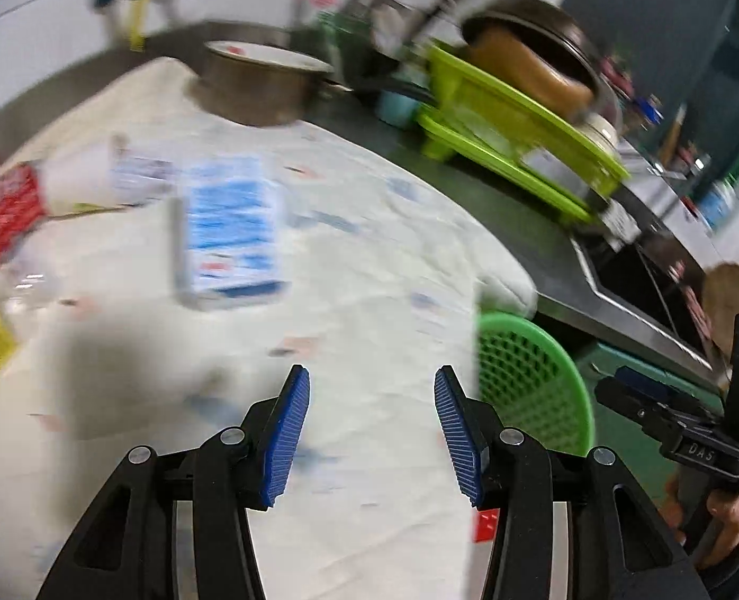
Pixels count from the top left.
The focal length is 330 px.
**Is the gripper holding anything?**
No, it's empty.

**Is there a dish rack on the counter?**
Yes, there is.

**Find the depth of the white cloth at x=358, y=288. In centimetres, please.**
From the lens, the white cloth at x=358, y=288 is about 27.6 centimeters away.

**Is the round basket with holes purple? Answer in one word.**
Green

